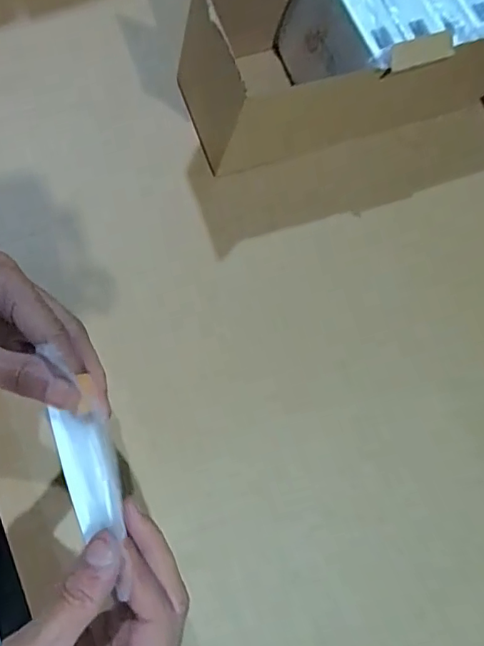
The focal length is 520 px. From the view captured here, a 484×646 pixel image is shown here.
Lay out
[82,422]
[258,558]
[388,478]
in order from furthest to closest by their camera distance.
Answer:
[388,478], [258,558], [82,422]

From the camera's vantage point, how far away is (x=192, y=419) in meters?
0.358

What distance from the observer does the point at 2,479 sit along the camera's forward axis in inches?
12.19

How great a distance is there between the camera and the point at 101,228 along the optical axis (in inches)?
14.41

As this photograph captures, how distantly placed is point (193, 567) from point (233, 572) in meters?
0.026

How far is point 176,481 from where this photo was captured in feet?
1.134

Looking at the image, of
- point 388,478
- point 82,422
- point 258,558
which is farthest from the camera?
point 388,478

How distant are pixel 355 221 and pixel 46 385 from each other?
26.8 centimetres

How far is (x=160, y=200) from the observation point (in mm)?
383

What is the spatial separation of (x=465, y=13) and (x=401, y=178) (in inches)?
4.29

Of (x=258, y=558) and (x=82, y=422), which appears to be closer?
(x=82, y=422)

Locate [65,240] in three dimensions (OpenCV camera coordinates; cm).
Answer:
(-13.0, -5.9, 35.5)

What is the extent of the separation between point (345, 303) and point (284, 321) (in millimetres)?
47

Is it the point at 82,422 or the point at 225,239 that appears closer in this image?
the point at 82,422

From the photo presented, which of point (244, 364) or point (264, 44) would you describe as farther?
point (264, 44)

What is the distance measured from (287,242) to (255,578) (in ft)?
0.753

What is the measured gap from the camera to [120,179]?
379mm

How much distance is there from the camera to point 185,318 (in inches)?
14.59

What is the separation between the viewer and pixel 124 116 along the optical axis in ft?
1.277

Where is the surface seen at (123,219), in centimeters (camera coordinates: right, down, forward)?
(-9.0, -7.5, 37.2)

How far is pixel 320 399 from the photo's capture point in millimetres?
386

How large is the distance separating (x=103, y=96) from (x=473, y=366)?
0.335 m

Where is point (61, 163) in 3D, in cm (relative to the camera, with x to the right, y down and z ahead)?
(-13.7, -11.8, 36.8)
